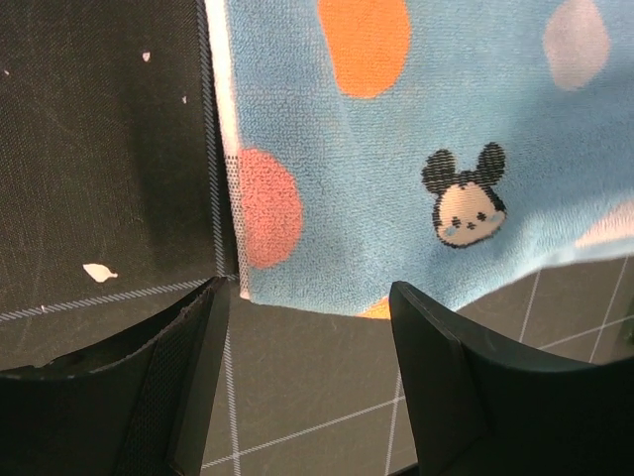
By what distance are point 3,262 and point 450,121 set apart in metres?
0.19

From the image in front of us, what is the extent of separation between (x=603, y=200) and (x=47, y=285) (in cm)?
27.7

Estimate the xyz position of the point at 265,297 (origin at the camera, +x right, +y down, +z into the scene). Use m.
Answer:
(-0.022, 0.024, 0.164)

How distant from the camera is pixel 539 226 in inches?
8.53

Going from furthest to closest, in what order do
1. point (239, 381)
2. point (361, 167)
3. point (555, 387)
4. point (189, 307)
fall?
point (239, 381), point (361, 167), point (189, 307), point (555, 387)

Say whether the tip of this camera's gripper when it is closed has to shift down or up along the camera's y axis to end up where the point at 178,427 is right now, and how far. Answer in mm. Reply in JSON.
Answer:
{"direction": "down", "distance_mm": 27}

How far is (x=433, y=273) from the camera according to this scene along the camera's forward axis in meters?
0.20

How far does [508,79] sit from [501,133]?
2.6 cm

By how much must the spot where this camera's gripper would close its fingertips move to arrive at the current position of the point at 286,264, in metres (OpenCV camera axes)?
(-0.010, -0.008, 0.013)

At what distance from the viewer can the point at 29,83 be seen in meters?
0.12

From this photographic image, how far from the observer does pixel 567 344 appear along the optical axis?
0.32 metres

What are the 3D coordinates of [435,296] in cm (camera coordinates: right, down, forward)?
(6.2, 2.9, 20.4)

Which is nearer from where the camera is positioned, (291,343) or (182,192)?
(182,192)

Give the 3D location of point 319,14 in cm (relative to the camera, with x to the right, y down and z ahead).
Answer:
(0.1, -8.5, 14.5)

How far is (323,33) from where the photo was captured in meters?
0.14

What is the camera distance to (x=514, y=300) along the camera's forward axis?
0.27 m

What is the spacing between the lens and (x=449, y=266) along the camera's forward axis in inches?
8.07

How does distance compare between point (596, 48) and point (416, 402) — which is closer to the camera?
point (416, 402)

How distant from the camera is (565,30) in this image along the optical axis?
0.642 ft

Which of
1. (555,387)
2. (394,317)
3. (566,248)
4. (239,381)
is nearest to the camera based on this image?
(555,387)

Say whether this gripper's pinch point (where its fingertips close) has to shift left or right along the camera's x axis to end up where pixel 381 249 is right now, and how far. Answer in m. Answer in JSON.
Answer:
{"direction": "right", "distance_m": 0.033}

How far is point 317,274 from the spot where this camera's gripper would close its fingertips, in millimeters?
20

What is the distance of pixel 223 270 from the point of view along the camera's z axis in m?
0.17

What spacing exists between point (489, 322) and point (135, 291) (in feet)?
0.72

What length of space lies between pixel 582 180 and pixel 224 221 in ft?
0.65

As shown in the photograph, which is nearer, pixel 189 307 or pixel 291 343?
pixel 189 307

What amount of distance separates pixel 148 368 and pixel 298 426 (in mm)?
170
